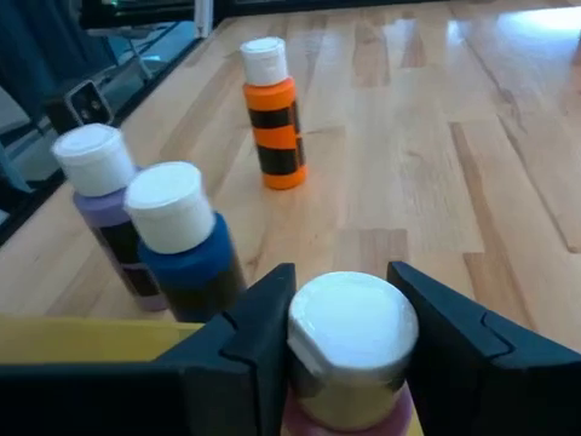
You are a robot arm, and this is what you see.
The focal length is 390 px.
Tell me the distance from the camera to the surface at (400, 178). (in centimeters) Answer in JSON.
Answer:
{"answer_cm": 28.2}
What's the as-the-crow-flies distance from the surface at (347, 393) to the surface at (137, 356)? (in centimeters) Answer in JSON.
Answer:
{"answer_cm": 8.1}
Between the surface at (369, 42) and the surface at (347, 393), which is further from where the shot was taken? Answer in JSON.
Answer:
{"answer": "surface at (369, 42)"}
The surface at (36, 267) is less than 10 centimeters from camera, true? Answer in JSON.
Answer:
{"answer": false}
